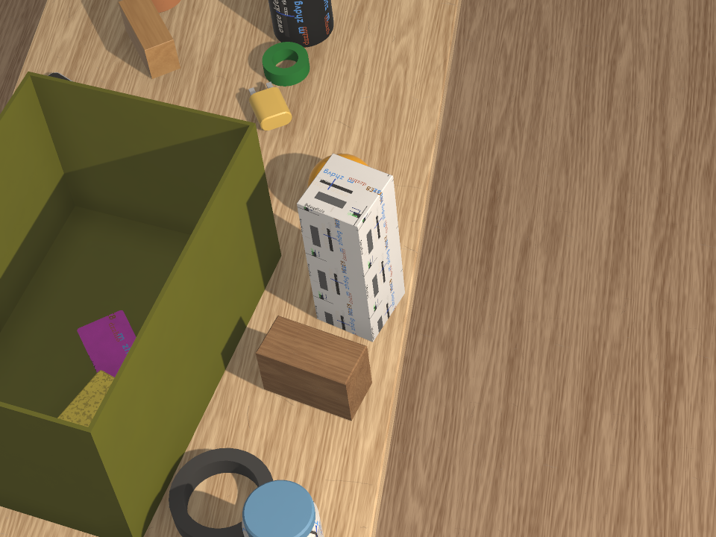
line length point <286, 13> to the block near <315, 368>	52 centimetres
estimated depth of point <43, 305>	182 centimetres
the block near <315, 368> observed depth	166 centimetres
farther of point <462, 183> and point <16, 209>	point <462, 183>
point <158, 320> depth (from camera)	154 centimetres
depth at point <344, 32>	204 centimetres
